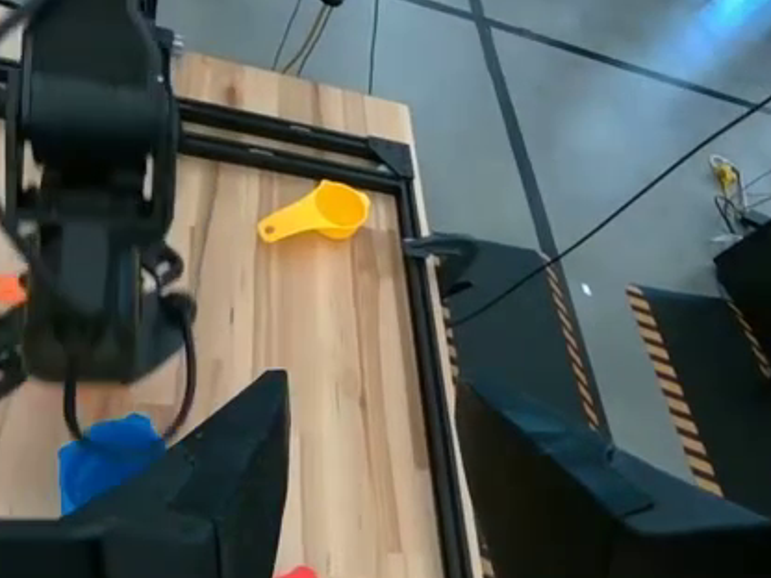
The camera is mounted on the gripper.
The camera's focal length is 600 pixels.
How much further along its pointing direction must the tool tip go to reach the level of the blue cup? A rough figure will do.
Approx. 299 mm

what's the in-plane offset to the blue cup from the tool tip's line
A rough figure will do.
Left by 185 mm / down by 239 mm

